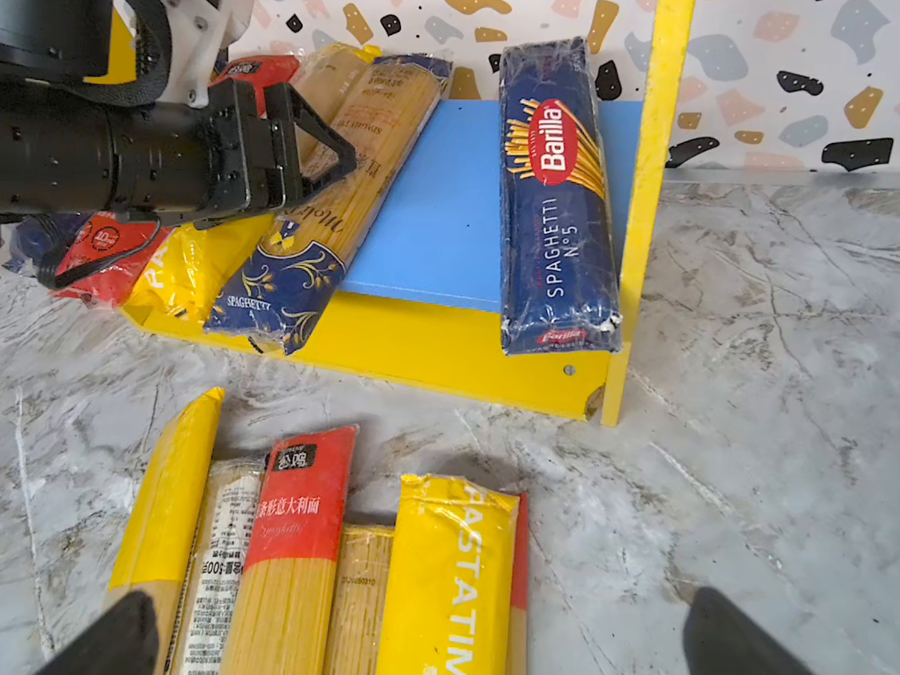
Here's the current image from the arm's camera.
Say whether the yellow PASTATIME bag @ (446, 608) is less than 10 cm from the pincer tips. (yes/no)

No

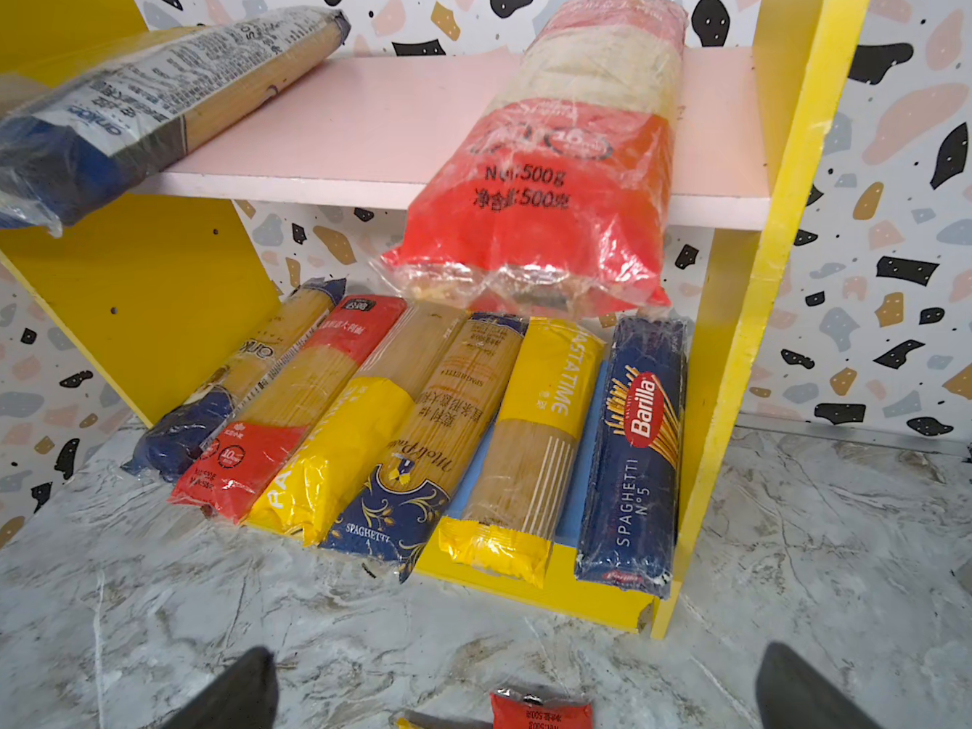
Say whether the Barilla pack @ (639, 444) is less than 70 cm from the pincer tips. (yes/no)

Yes

